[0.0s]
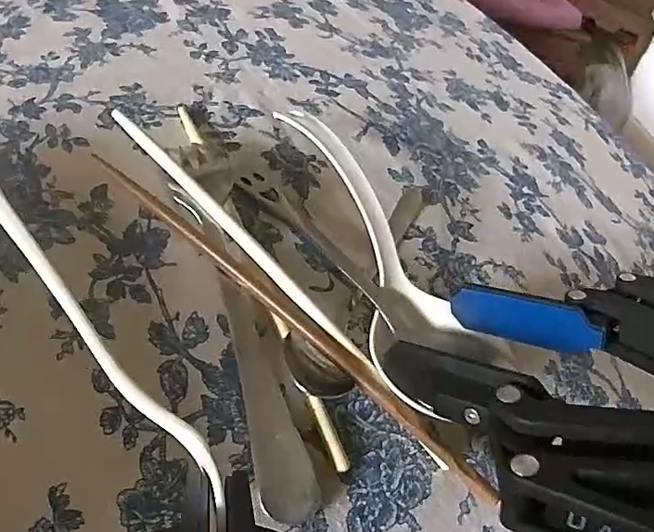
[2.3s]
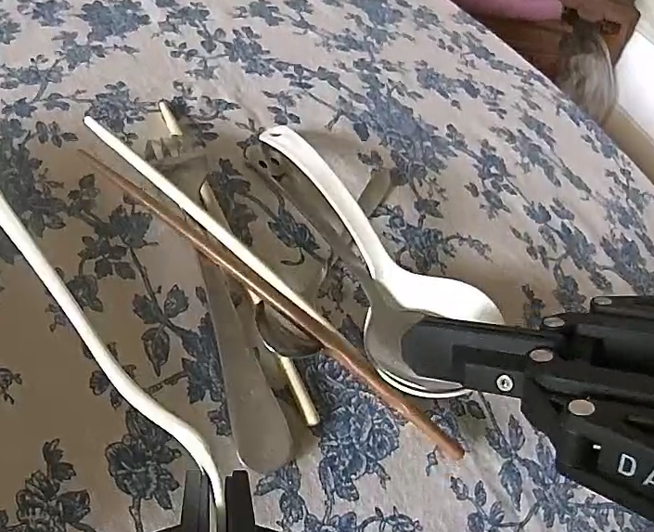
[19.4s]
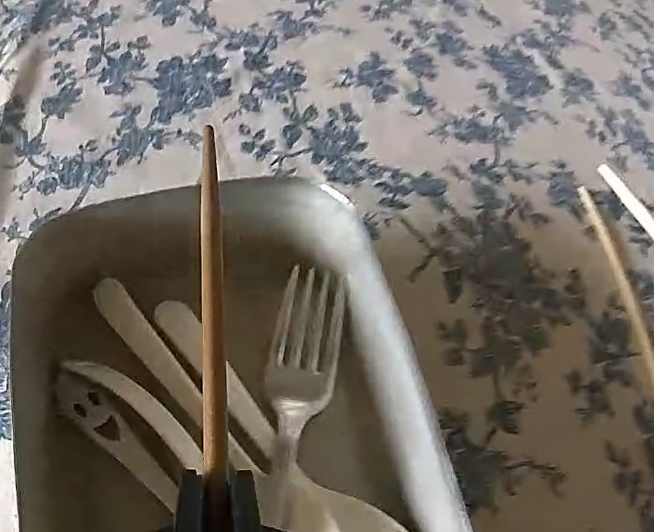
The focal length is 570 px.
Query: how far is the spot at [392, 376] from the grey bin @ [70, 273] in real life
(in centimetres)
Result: about 12.4 cm
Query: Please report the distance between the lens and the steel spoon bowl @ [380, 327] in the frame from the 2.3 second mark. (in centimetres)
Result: about 22.3 cm
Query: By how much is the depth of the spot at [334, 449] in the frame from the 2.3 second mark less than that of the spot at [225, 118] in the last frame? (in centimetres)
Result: 11.5 cm
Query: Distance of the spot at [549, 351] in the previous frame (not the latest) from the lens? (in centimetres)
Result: about 15.7 cm
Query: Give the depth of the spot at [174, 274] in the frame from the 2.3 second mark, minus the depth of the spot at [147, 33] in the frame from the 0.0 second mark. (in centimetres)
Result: -10.2 cm
